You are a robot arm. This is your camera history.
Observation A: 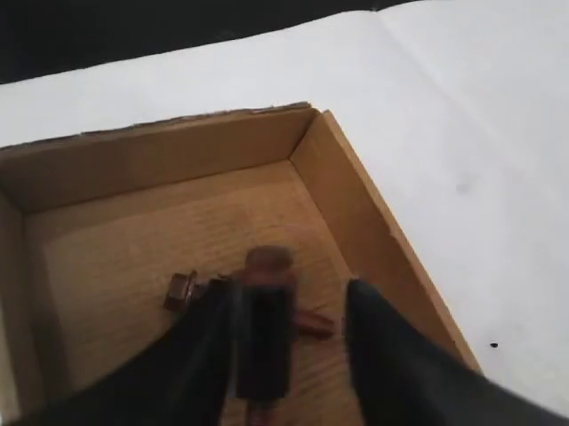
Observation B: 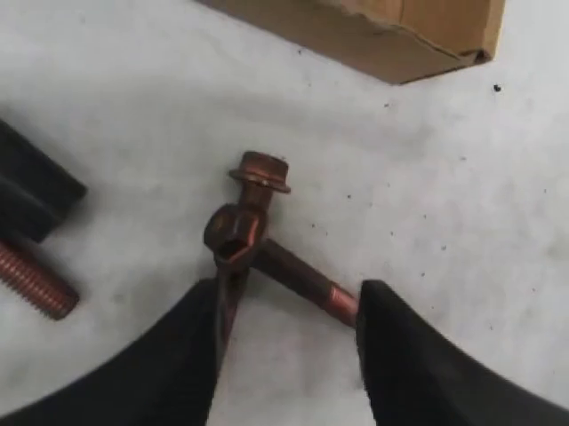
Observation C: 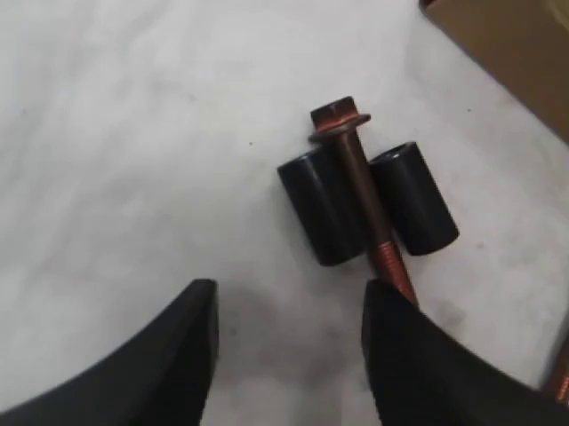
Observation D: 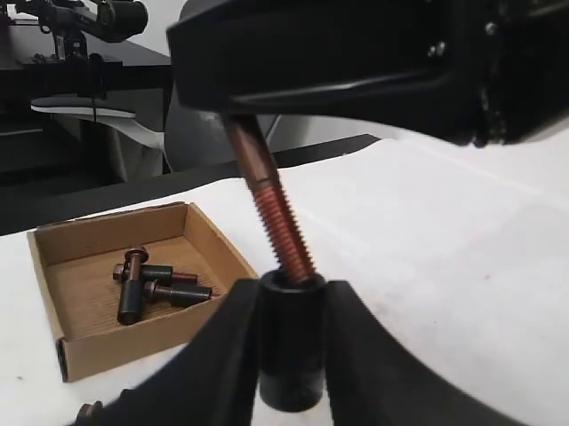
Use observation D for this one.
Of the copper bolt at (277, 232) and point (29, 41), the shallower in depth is the copper bolt at (277, 232).
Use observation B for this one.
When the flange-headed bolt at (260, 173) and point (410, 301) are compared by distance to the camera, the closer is the flange-headed bolt at (260, 173).
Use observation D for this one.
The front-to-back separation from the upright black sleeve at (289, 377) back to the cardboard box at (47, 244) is 30.7 cm.
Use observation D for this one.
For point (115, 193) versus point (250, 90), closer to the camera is point (250, 90).
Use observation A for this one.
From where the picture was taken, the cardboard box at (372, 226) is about 19.8 cm away.
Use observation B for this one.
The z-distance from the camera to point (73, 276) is 12.8 cm.
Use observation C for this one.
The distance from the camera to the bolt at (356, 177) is 13.6 cm.
